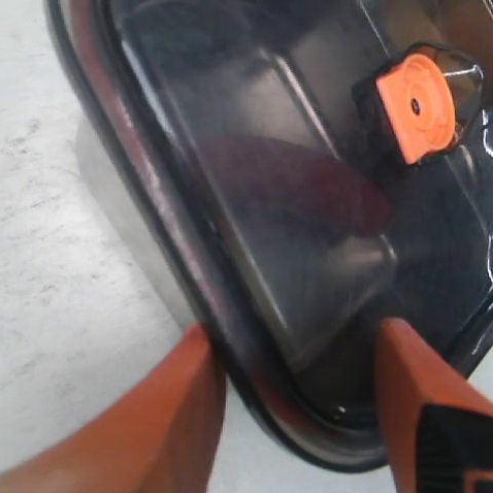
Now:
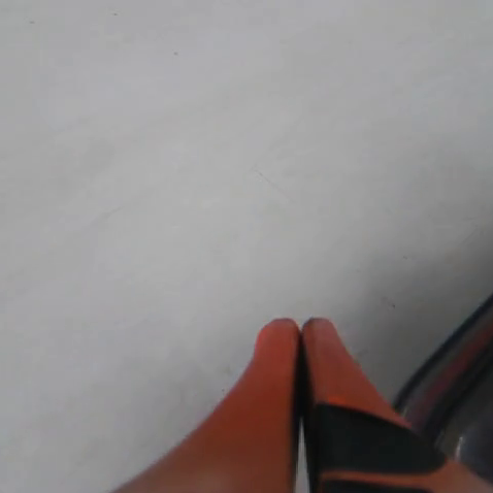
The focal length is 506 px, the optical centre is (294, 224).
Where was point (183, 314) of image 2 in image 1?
out of view
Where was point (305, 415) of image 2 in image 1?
on the gripper
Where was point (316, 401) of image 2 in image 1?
on the gripper
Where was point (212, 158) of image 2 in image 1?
out of view
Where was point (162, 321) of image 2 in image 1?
out of view
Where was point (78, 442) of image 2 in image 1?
out of view
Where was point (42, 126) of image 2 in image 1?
out of view
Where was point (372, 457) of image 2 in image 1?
on the gripper
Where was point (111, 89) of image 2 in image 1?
out of view
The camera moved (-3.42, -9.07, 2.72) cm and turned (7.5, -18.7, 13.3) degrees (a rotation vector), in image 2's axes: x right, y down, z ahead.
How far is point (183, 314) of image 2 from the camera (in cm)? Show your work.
Same point in image 1: out of view, so can't triangulate
Estimated depth ≈ 18.4 cm
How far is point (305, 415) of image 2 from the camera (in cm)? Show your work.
Same point in image 1: it moves with the camera, so can't triangulate
Estimated depth ≈ 10.3 cm
